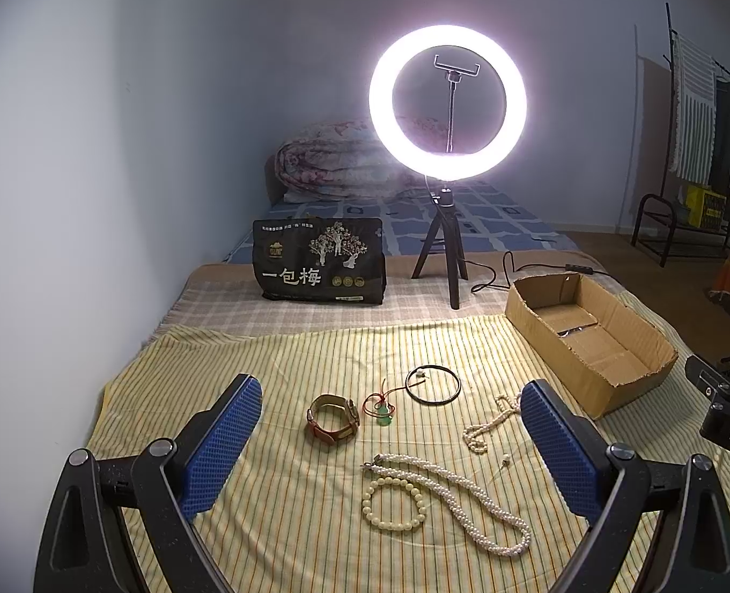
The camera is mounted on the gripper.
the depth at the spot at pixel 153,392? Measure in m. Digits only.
0.38
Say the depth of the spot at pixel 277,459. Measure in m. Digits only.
0.32
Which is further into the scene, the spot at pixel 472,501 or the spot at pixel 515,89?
spot at pixel 515,89
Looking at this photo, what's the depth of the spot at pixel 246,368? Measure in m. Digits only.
0.44
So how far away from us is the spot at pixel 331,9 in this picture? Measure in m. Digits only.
1.17
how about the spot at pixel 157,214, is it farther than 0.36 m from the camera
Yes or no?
Yes.
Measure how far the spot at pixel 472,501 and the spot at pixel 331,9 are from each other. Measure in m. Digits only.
1.87
